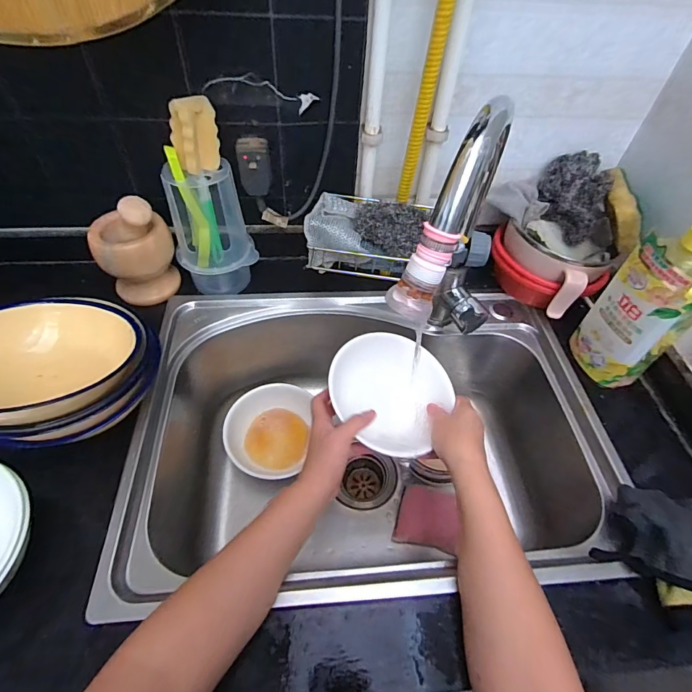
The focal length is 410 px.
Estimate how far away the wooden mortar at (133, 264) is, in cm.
60.1
